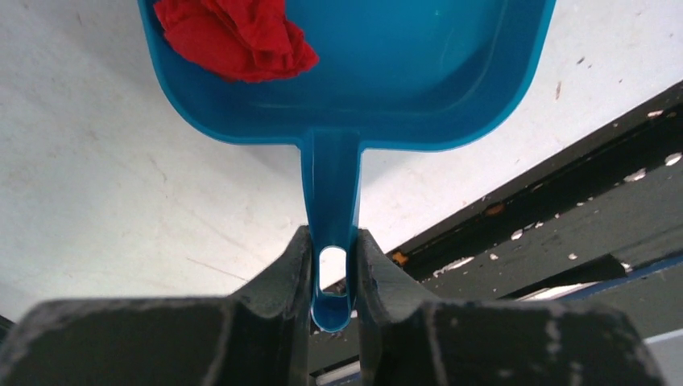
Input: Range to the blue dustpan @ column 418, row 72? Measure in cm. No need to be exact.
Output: Approximately 13 cm
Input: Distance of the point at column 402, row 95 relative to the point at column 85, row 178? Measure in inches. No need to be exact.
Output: Approximately 7 in
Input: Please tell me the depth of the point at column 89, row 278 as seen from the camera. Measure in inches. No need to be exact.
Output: Approximately 9 in
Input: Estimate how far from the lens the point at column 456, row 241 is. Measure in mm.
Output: Approximately 186 mm
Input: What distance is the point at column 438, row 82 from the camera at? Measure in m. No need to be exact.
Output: Approximately 0.13 m
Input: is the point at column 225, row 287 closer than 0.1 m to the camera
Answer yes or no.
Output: No
